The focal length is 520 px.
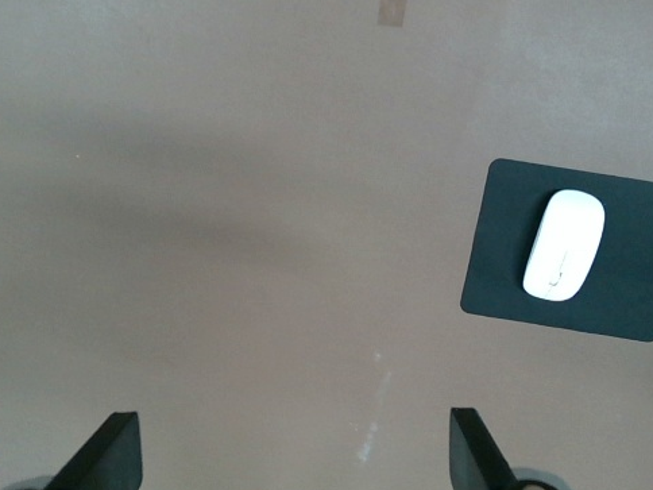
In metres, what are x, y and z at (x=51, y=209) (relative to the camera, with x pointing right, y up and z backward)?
(-0.291, 0.038, -0.553)

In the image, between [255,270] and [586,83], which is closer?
[586,83]

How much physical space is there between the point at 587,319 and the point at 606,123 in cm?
19.9

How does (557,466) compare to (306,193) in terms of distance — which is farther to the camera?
(557,466)

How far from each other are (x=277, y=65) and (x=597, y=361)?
1.467 feet

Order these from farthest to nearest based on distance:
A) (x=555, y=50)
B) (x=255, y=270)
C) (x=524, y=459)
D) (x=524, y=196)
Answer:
1. (x=524, y=459)
2. (x=255, y=270)
3. (x=524, y=196)
4. (x=555, y=50)

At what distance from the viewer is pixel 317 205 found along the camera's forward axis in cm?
52.9

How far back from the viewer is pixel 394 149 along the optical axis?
507 mm

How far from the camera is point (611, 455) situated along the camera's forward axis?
0.58 meters

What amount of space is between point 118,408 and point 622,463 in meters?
0.57

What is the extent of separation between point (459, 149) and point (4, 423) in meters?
0.61

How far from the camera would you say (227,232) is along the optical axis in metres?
0.54

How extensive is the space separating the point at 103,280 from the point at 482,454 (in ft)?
1.73

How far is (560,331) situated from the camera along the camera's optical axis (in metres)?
0.55

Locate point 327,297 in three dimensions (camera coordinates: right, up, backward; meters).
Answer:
(0.001, -0.055, -0.555)

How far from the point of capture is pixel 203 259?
55.5 cm

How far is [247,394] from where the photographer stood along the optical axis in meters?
0.59

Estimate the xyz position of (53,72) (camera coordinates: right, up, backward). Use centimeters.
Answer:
(-27.3, 17.3, -51.3)

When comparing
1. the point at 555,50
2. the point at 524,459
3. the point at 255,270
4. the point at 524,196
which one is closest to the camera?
the point at 555,50

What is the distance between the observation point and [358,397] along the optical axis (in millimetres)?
585

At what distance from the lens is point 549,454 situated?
0.58 m

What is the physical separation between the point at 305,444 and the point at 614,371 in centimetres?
34.6
